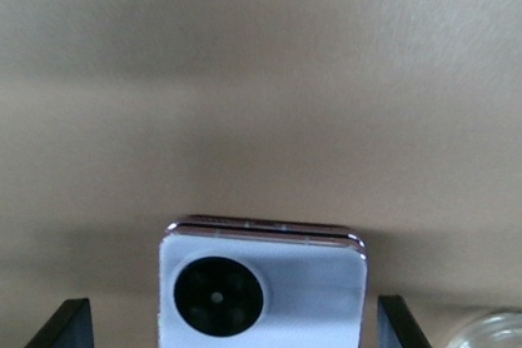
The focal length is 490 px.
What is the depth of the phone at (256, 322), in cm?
18.2
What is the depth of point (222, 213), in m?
0.18
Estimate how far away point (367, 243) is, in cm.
17.8
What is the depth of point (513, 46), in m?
0.16
